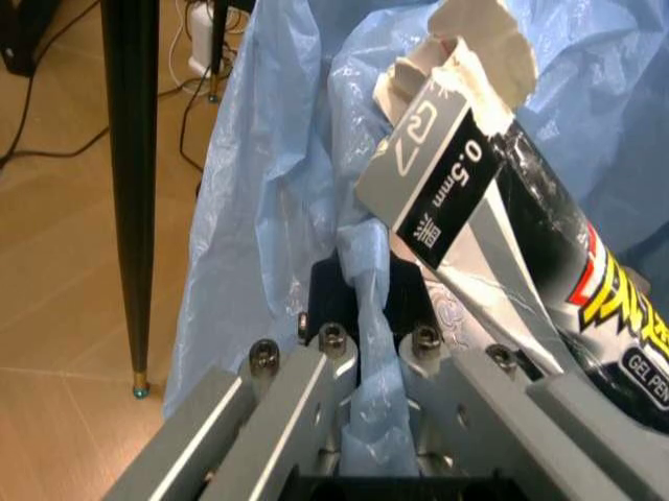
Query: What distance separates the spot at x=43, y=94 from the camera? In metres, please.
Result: Approximately 0.981 m.
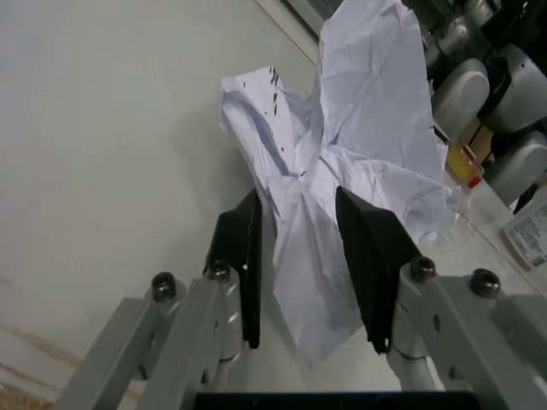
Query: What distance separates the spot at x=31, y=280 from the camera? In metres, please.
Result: Approximately 0.080 m.
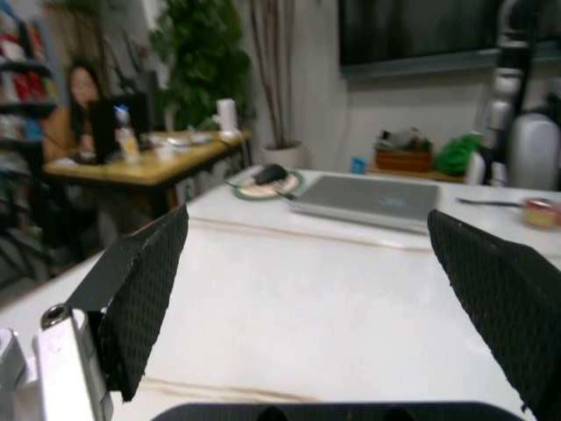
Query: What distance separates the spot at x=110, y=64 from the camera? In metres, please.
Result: Approximately 3.113 m.
